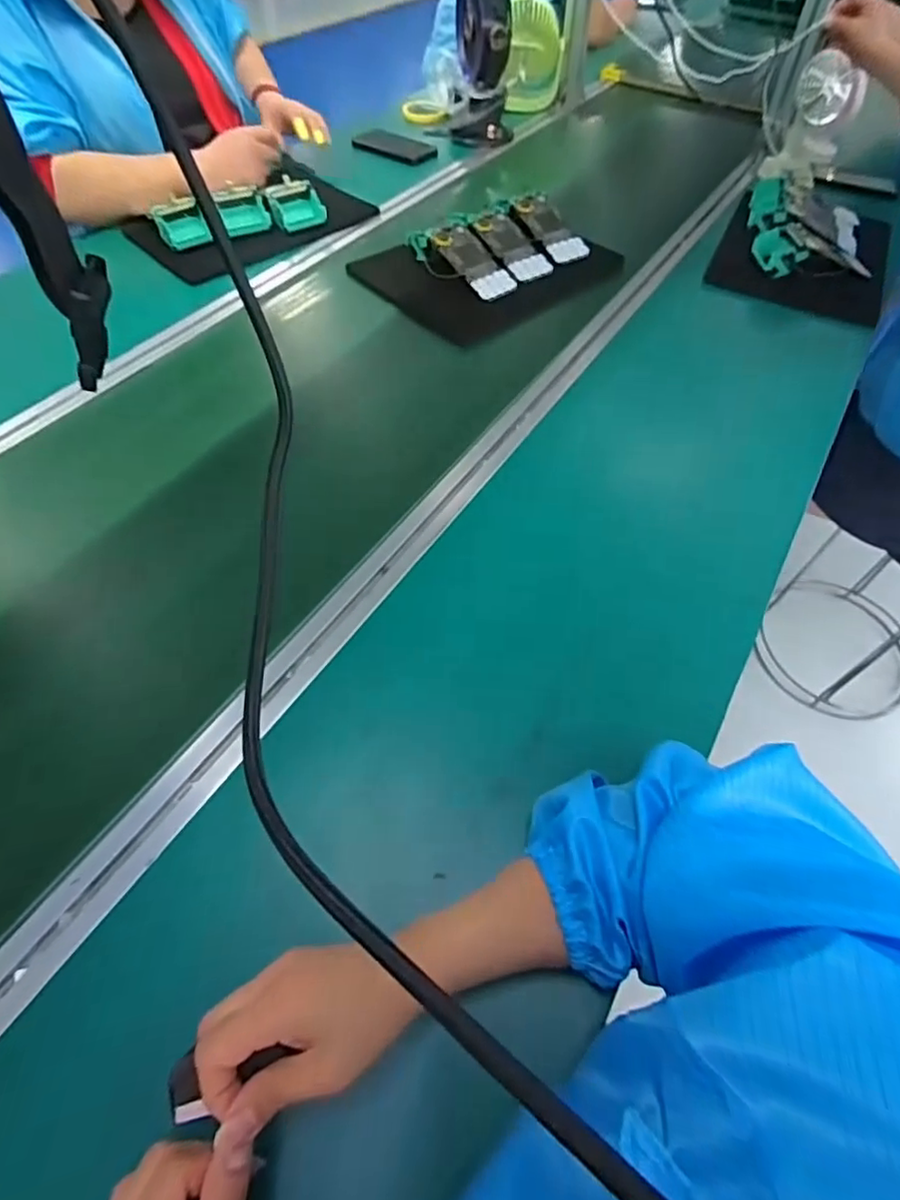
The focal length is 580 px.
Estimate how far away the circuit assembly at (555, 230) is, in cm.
90.7
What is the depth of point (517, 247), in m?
0.85
